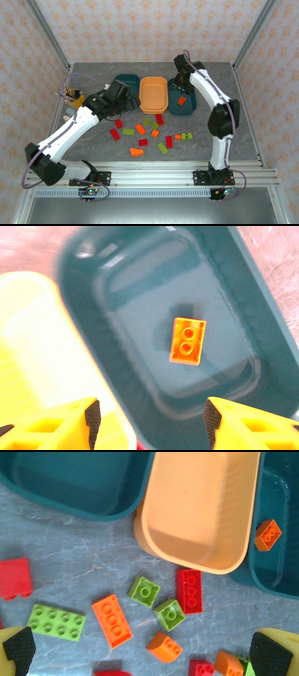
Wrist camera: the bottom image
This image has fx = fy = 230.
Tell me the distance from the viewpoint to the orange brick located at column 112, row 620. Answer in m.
0.299 meters
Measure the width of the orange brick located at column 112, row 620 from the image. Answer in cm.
3.3 centimeters
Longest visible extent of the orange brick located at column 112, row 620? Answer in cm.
6.5 centimeters
